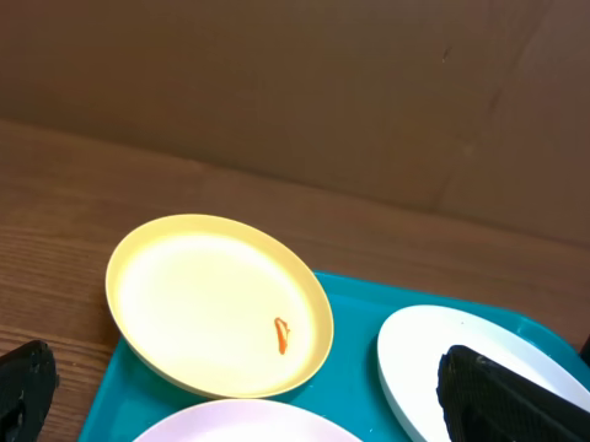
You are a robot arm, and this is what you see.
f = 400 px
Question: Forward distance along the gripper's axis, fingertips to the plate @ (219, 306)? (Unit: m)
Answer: 0.199 meters

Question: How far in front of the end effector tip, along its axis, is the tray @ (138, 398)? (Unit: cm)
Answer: 11.0 centimeters

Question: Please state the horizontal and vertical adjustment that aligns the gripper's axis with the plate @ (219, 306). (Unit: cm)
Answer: Left: 2.3 centimeters, down: 13.9 centimeters

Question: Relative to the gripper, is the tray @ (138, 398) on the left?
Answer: Yes

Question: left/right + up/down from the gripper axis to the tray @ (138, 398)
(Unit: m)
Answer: Left: 0.070 meters, down: 0.144 meters

